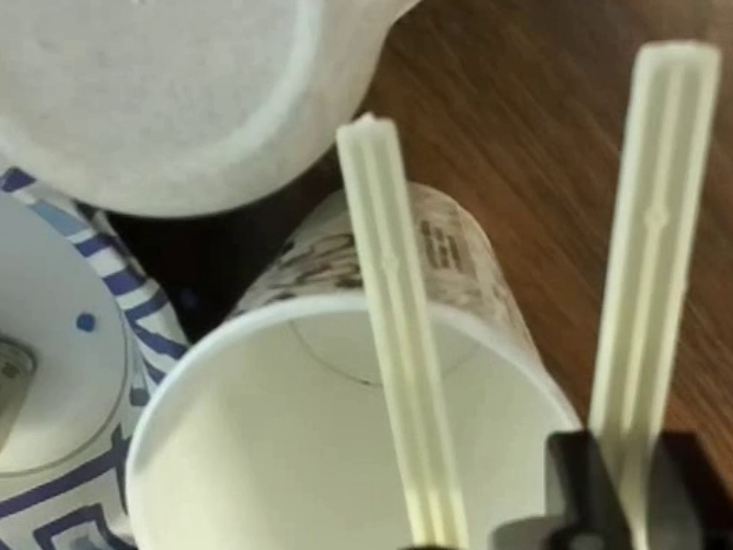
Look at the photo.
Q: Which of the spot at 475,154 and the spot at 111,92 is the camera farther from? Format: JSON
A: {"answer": "spot at 475,154"}
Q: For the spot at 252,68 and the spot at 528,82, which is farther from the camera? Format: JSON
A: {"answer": "spot at 528,82"}
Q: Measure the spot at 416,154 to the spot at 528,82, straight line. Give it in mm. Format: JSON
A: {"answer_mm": 35}
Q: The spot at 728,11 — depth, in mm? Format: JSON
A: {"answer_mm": 257}
